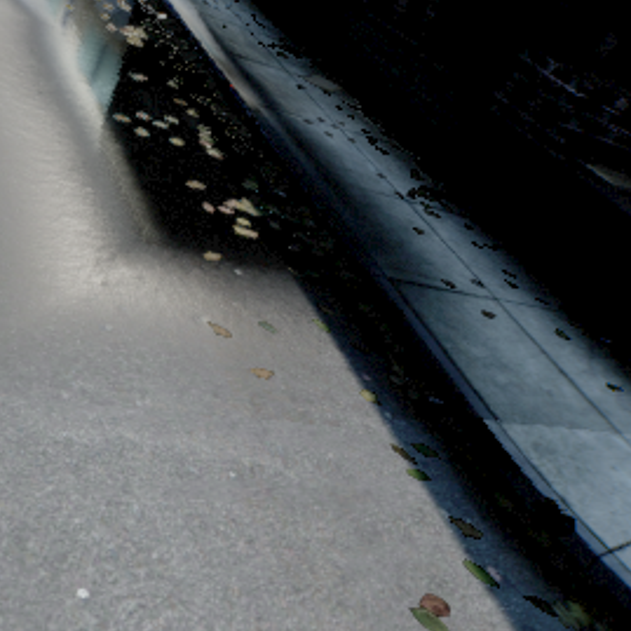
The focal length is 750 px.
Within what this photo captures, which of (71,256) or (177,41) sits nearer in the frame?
(71,256)

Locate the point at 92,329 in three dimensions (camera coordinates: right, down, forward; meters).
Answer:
(-1.44, 0.09, 4.64)

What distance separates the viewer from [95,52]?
906 centimetres

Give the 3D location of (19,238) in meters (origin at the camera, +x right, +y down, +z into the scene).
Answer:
(-2.11, -0.55, 5.07)

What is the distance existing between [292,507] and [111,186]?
349 cm

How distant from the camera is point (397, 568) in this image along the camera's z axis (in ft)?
14.0

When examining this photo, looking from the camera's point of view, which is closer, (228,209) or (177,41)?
(228,209)

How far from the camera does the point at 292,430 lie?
4.81 m

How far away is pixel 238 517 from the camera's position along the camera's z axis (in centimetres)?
396

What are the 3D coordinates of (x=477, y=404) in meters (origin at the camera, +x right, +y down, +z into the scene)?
(1.13, 0.67, 5.80)

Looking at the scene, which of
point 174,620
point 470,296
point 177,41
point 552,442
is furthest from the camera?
point 177,41

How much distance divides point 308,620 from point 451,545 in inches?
51.5

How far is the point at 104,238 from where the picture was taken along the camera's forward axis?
5.62 meters

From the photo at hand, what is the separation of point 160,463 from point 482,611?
1.95m

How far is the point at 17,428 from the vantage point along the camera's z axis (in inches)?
145

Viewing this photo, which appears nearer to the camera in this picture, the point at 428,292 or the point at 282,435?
the point at 282,435

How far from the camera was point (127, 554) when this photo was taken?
11.2ft

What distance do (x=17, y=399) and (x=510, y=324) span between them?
4.86m

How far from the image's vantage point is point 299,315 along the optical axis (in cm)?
607

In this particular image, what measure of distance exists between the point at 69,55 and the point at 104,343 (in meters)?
5.39

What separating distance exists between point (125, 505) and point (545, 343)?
482 cm

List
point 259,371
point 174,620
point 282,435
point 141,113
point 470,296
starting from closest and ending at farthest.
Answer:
point 174,620 < point 282,435 < point 259,371 < point 470,296 < point 141,113

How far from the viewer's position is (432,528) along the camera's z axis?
15.4ft
